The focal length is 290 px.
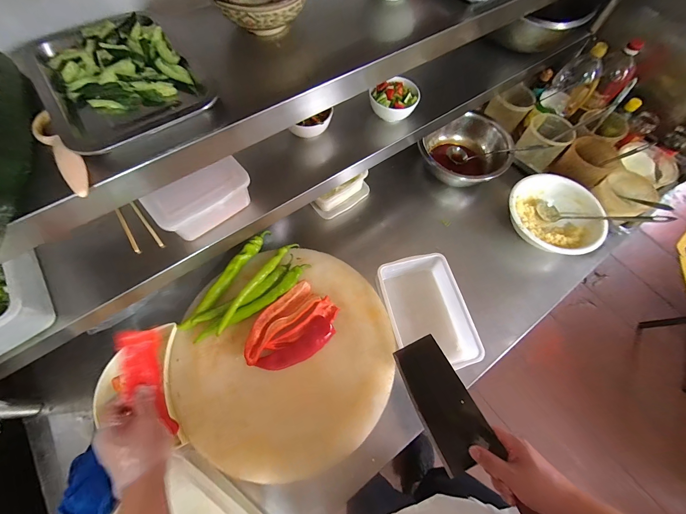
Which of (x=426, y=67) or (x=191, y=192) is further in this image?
(x=426, y=67)

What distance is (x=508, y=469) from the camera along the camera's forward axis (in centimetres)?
43.2

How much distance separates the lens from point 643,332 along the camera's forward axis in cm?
157.1

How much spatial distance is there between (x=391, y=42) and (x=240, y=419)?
2.700 feet

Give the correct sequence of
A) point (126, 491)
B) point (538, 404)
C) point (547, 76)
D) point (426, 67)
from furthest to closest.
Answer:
point (538, 404) > point (547, 76) > point (426, 67) > point (126, 491)

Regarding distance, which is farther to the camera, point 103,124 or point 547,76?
point 547,76

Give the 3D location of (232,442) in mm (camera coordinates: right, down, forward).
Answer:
(-213, 356, 558)

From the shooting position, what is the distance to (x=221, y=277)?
0.669 m

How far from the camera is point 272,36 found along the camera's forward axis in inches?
19.48

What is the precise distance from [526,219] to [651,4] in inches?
28.24

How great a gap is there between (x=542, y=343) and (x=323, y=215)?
1533mm

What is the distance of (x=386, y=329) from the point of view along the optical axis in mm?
659

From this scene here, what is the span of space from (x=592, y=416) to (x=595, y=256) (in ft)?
3.633

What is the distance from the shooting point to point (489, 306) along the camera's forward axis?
2.618 ft

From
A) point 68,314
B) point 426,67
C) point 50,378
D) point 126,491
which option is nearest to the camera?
point 126,491

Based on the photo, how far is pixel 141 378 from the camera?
473mm

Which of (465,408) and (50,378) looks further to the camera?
(50,378)

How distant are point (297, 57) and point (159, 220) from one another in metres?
0.385

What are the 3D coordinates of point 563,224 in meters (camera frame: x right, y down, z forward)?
(0.634, -0.093, 0.839)

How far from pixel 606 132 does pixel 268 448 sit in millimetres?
1294

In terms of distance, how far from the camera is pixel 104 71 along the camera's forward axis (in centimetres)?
39.4

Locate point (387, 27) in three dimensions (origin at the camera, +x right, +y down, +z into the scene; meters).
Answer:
(0.089, -0.456, 0.577)

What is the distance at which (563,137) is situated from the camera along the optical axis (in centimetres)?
89.2
